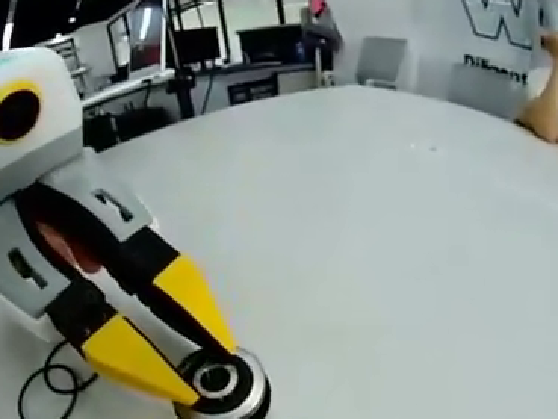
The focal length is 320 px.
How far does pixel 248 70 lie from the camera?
2103mm

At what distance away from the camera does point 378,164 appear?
37.7 cm

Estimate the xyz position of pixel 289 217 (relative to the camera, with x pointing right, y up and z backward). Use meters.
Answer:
(0.009, -0.006, -0.271)

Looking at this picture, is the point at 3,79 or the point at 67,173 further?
the point at 67,173

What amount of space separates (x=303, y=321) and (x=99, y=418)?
122 mm

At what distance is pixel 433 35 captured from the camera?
1.923m

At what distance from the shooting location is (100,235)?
0.129 metres

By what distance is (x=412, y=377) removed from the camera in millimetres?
134

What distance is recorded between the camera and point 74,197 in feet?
0.420

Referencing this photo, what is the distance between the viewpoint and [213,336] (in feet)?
0.398

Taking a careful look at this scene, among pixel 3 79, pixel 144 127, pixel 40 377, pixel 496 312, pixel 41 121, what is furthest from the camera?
pixel 144 127

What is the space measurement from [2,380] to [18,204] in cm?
11.9

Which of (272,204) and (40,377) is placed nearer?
(40,377)

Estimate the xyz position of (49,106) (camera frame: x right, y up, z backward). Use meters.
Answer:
(-0.094, 0.050, -0.107)

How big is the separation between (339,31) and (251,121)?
2167 mm

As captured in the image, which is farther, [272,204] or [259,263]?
[272,204]

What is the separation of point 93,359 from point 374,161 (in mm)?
366

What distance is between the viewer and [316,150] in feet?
1.386

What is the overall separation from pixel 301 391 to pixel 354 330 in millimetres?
48

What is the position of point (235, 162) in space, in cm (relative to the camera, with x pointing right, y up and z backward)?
(-5.3, 5.9, -39.4)

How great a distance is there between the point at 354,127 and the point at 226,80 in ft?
5.708

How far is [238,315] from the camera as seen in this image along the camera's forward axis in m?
0.175

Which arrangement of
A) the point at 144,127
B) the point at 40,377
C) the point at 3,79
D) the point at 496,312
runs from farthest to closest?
1. the point at 144,127
2. the point at 496,312
3. the point at 40,377
4. the point at 3,79
